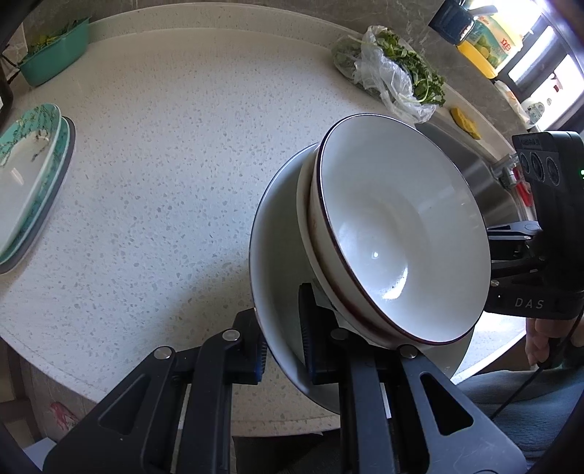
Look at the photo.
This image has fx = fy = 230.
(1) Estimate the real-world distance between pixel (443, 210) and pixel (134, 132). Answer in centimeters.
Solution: About 27.0cm, straight-line.
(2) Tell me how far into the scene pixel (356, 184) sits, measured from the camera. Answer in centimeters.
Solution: That's 13.0cm.
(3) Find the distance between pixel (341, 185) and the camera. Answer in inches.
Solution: Roughly 4.9in.
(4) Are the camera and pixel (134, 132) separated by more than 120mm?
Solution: Yes.
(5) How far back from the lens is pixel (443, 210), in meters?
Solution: Approximately 0.118m.
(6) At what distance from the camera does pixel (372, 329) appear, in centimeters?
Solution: It's about 7.8cm away.
